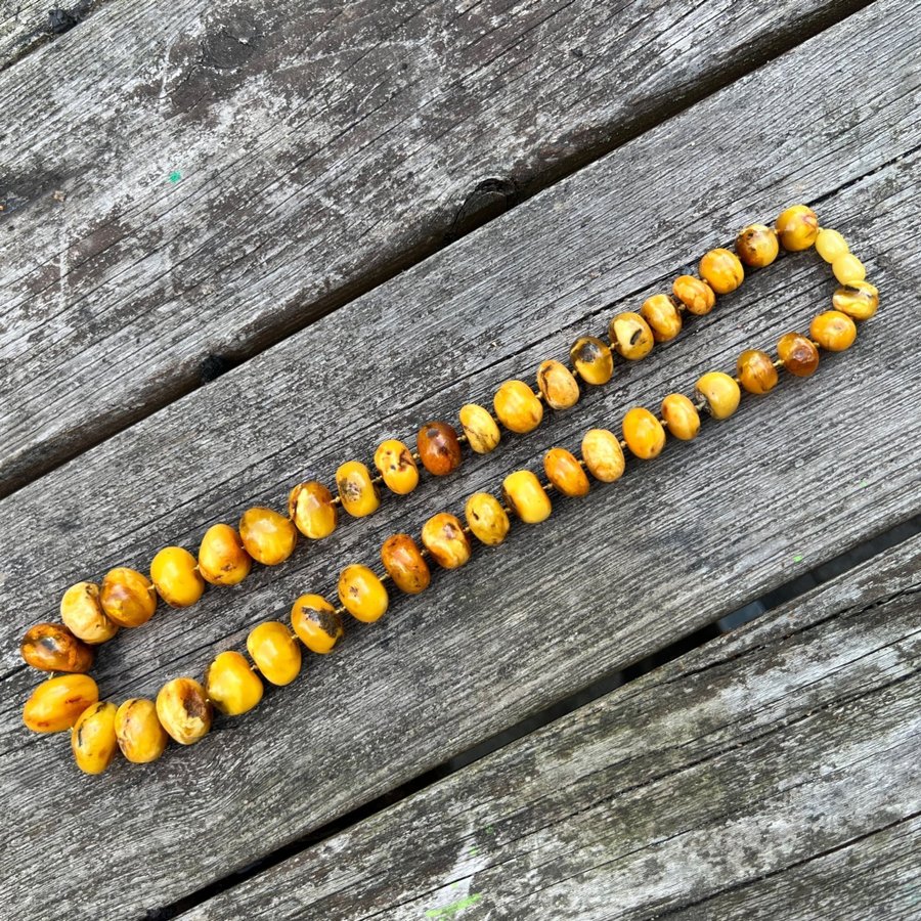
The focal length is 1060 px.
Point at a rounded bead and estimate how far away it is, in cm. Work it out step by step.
Position in the image: (59, 702)
Edges: (25, 722), (94, 682)
Apparent span = sqrt((94 - 25)**2 + (722 - 682)**2) = 80 px
True span ~ 2.4 cm
Depth = focal length * true span / apparent span = 1060 * 2.4 / 80 = 31.8 cm
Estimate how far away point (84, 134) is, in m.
0.36
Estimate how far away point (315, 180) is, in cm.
35.1
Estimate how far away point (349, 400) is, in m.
0.34
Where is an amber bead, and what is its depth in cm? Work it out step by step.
Position in the image: (184, 710)
Edges: (175, 678), (193, 742)
Apparent span = sqrt((193 - 175)**2 + (742 - 678)**2) = 66 px
True span ~ 2.0 cm
Depth = focal length * true span / apparent span = 1060 * 2.0 / 66 = 32.1 cm
